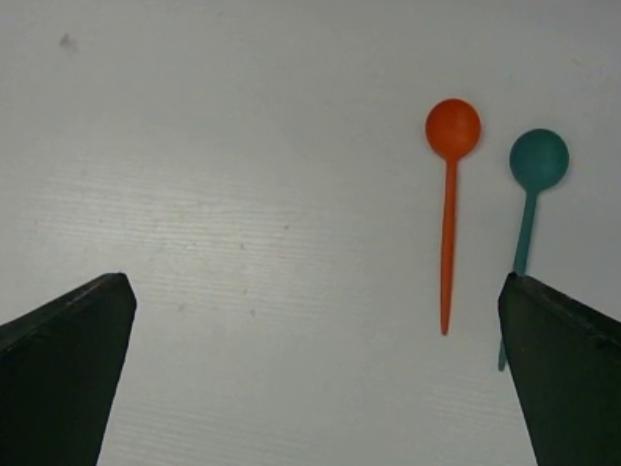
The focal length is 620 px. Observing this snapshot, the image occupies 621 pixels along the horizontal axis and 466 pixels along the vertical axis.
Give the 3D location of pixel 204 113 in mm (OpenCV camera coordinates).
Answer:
(-86, -97, 499)

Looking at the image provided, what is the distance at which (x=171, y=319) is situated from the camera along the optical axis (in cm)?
44.7

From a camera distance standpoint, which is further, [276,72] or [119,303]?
[276,72]

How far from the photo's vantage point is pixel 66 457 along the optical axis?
11.5cm

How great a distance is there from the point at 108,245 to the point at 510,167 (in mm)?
308

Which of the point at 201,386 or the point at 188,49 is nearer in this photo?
the point at 201,386

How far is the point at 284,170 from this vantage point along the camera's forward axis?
18.72 inches

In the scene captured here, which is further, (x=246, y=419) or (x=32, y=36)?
(x=32, y=36)

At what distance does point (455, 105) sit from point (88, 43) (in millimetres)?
322

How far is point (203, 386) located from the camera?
429 mm

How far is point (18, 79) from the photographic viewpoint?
53.1 cm

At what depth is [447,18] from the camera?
0.51 m

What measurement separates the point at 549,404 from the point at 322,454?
31.2 cm

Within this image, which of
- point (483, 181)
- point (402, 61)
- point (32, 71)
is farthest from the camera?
point (32, 71)

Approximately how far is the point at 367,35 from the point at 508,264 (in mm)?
221

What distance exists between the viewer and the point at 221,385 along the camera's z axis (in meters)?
0.43

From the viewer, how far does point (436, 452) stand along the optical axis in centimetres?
40.1

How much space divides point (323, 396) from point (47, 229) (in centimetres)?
24.8

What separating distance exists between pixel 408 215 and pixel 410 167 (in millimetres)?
39

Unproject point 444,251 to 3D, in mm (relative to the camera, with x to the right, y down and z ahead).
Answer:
(95, 13, 440)

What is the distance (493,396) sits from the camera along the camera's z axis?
40.8 cm

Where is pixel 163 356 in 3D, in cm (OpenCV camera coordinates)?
(-10.3, 8.7, 43.9)

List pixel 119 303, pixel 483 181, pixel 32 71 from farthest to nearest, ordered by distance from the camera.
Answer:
pixel 32 71, pixel 483 181, pixel 119 303
